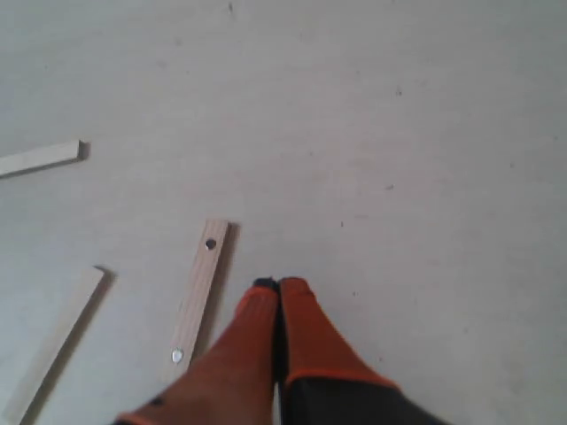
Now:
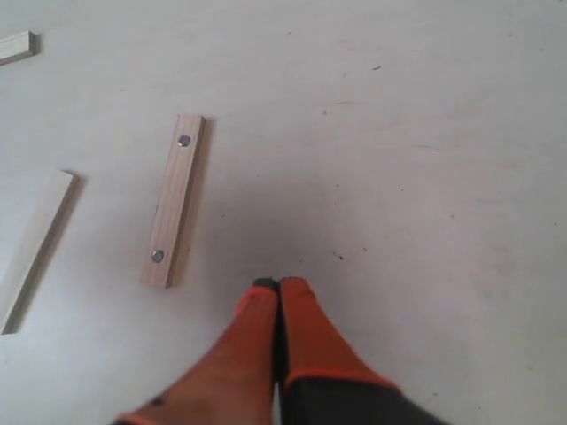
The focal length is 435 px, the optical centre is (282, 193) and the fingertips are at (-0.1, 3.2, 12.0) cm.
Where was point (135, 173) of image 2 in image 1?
[163, 272]
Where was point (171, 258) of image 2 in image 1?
[191, 356]
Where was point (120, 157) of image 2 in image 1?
[150, 256]
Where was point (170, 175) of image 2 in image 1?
[196, 276]
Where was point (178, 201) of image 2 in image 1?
[201, 300]
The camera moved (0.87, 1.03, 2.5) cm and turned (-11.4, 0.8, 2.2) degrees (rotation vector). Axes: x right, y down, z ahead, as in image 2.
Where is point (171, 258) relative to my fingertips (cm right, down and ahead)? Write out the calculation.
Same point in image 1: (191, 356)
Lens distortion: small
Corrected for the turn = (191, 356) rotated by (11.4, -0.8, -2.2) degrees = (194, 267)
Disparity in x = 194 - 171 = 23 px
Pixels from centre = 194 - 282 = -88 px
Depth = (focal length * move right - pixels from centre * move ahead) / disparity = (435 * 0.87 - (-88) * 2.5) / 23 = (378.45 - (-220)) / 23 = 598.45 / 23 = 26.0 cm
Right of the camera = (x - centre x) * depth / focal length = (171 - 282) * 26.0 / 435 = -6.6 cm
Down from the camera = (y - centre y) * depth / focal length = (258 - 193) * 26.0 / 435 = 3.9 cm
Offset = (right, down, depth) - fingertips = (-6.6, 3.9, 26.0) - (-0.1, 3.2, 12.0) = (-6.5, 0.7, 14.0) cm
Between the fingers? no
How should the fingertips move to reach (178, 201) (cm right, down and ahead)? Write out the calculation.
Same point in image 1: (201, 300)
Lens distortion: small
Corrected for the turn = (201, 300) rotated by (11.4, -0.8, -2.2) degrees = (200, 215)
Disparity in x = 200 - 178 = 22 px
Pixels from centre = 200 - 282 = -82 px
Depth = (focal length * move right - pixels from centre * move ahead) / disparity = (435 * 0.87 - (-82) * 2.5) / 22 = (378.45 - (-205)) / 22 = 583.45 / 22 = 26.5 cm
Right of the camera = (x - centre x) * depth / focal length = (178 - 282) * 26.5 / 435 = -6.3 cm
Down from the camera = (y - centre y) * depth / focal length = (201 - 193) * 26.5 / 435 = 0.5 cm
Offset = (right, down, depth) - fingertips = (-6.3, 0.5, 26.5) - (-0.1, 3.2, 12.0) = (-6.2, -2.7, 14.5) cm
Between the fingers? no
